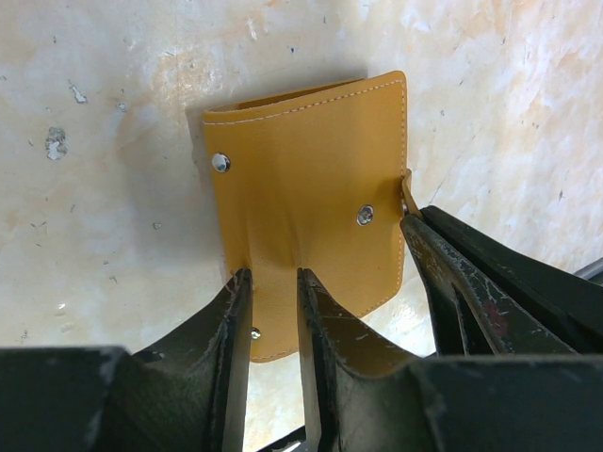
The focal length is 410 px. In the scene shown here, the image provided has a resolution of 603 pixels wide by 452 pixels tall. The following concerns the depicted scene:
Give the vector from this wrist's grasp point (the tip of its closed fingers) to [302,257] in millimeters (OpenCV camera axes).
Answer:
(10, -7, 6)

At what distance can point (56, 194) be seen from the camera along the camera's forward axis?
0.113m

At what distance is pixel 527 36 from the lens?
21.7 cm

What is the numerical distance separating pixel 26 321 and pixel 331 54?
0.138 m

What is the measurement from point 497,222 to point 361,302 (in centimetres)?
12.9

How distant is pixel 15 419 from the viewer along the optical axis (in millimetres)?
28

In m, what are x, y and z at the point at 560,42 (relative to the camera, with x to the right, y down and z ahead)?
(0.144, -0.103, 0.236)

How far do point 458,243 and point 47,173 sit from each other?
0.128 metres

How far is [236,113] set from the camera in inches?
4.86

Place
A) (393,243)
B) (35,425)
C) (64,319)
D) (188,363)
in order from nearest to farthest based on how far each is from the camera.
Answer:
(35,425), (188,363), (64,319), (393,243)

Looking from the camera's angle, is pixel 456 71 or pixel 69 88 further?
pixel 456 71

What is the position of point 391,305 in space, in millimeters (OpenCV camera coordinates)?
(49, 44, 228)

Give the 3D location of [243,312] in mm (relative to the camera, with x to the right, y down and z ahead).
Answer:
(-18, 27, 126)

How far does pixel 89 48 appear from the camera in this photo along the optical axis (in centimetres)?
10.6

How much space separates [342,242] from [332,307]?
2.43 inches

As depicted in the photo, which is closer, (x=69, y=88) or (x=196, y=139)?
(x=69, y=88)

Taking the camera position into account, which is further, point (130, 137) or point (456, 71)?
point (456, 71)

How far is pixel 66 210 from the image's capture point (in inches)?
4.57

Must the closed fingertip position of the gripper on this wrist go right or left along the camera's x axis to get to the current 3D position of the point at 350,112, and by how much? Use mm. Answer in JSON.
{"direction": "right", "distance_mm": 27}

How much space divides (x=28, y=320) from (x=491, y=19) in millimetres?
228

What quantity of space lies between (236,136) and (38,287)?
0.077 m

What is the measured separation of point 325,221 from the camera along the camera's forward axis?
15.5 cm

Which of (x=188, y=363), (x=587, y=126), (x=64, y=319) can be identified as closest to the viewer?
(x=188, y=363)

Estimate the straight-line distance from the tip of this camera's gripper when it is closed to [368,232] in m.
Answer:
0.047

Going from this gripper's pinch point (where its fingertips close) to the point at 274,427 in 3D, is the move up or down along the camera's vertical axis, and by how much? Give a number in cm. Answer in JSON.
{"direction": "down", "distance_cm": 8.3}

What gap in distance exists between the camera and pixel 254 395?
0.621 feet

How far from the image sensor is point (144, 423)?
0.150 ft
